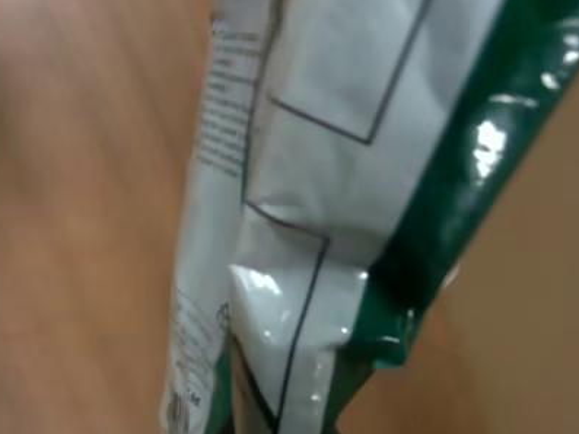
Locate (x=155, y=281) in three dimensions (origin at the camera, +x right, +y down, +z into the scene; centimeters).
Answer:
(-10.0, 4.9, 34.9)

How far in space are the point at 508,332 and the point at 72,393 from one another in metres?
0.40

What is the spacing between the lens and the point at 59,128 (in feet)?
1.05

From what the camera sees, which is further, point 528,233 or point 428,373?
point 428,373

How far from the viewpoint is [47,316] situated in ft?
1.00

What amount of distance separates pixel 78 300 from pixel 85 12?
0.673ft

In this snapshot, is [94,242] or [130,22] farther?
[130,22]

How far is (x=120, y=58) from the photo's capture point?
35.0cm

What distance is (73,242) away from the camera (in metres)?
0.32

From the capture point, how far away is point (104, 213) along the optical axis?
1.093 feet

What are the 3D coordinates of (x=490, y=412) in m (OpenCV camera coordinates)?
(0.227, 0.222, 0.530)

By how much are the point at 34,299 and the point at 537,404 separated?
1.548 ft

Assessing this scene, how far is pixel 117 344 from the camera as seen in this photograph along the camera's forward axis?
12.97 inches

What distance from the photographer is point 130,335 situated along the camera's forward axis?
33.5 centimetres

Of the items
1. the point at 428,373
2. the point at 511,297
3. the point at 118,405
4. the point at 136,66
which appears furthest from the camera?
the point at 428,373

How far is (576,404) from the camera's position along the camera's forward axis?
1.440ft

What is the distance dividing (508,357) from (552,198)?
18.5 centimetres

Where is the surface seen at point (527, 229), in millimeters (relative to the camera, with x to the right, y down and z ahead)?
(207, 11, 415)

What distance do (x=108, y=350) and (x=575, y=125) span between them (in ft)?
1.23

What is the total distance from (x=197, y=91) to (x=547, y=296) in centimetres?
35.1

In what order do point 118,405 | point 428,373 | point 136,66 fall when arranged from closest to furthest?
point 118,405, point 136,66, point 428,373

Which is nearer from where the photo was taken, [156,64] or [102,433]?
[102,433]

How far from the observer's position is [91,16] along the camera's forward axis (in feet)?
1.12
